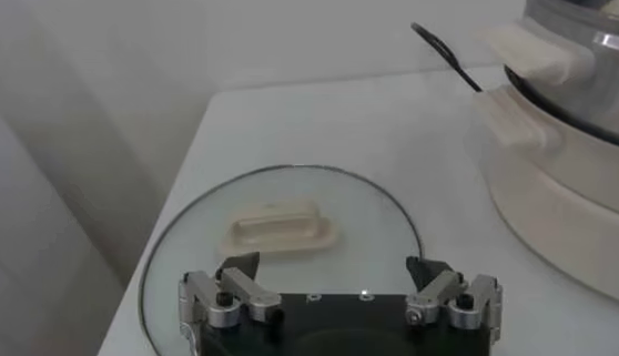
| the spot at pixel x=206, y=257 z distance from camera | 38 centimeters. |
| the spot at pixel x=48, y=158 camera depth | 76 centimeters. |
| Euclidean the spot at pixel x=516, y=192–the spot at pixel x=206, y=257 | 32 centimeters. |
